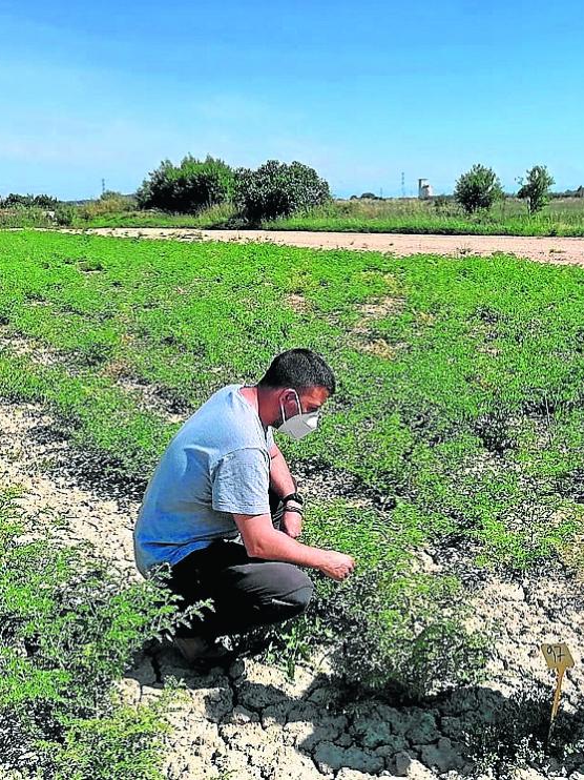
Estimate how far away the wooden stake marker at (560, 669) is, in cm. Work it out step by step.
Opposite edges: (541, 644), (550, 733)
Physical size across the line of sight ≈ 30.5 cm
Size in pixels = √((550 − 541)² + (733 − 644)²) = 89 px
Focal length ≈ 810 px
Depth = focal length × physical size / size in pixels = 810 × 30.5 / 89 = 277.6 cm
